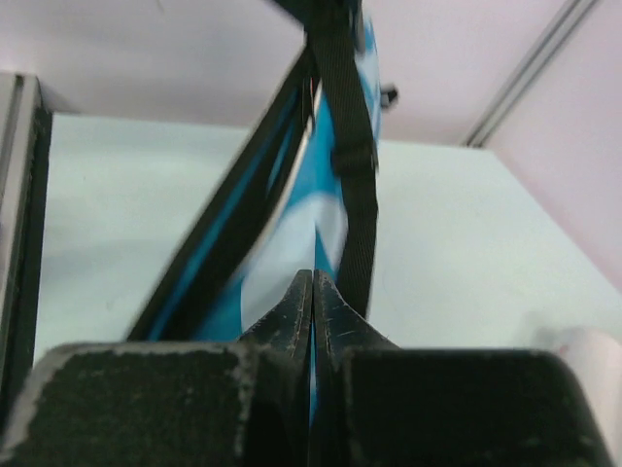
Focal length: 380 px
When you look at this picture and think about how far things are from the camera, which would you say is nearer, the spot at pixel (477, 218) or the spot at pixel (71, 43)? Going with the spot at pixel (71, 43).
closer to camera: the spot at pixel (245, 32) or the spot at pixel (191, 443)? Should be the spot at pixel (191, 443).
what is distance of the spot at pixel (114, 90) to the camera I'd say 47.4 cm.
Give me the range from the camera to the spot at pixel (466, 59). The spot at pixel (466, 59) sits about 61.1 cm away.
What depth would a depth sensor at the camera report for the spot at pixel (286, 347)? Around 7.7 cm.
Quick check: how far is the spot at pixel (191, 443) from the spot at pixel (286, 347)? Just about 4.8 cm.
